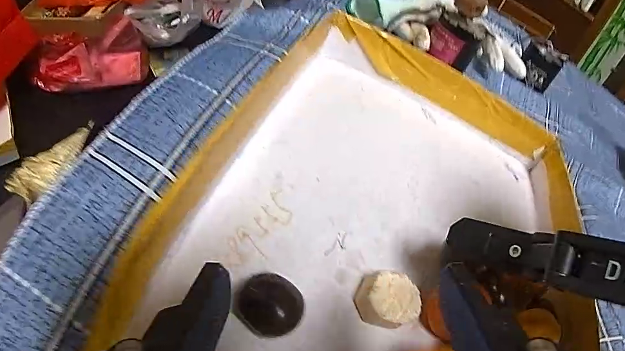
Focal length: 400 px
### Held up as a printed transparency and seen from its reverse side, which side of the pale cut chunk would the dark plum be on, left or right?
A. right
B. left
A.

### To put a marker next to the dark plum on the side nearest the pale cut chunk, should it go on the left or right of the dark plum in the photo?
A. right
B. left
A.

